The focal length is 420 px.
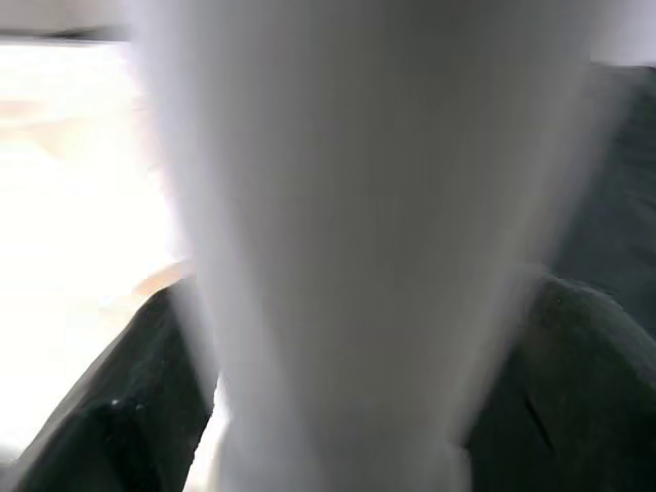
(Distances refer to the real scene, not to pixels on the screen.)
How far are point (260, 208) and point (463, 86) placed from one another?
2.5 cm

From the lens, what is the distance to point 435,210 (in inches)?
1.87

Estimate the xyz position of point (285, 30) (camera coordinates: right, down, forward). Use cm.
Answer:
(-0.4, -2.0, 3.9)

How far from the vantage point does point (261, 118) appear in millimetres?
43

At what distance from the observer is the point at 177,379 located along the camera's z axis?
64 millimetres

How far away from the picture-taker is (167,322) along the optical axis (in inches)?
2.62

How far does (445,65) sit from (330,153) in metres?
0.014

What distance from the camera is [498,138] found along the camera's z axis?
1.72 inches

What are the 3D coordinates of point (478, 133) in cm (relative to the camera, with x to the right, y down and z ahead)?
(1.6, -1.1, 4.3)

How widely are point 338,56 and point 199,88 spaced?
0.67 inches

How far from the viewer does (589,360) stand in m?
0.065

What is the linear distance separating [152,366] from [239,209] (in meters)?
0.029

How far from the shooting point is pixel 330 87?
0.041 metres

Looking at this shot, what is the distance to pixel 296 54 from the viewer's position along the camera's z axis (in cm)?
3.9

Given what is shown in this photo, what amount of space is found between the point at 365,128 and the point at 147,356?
0.046 metres

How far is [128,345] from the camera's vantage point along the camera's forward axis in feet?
0.205

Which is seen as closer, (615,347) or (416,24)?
(416,24)

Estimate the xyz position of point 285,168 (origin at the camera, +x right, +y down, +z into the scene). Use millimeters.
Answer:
(-4, -8, 44)

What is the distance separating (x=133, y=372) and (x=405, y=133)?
0.049 m
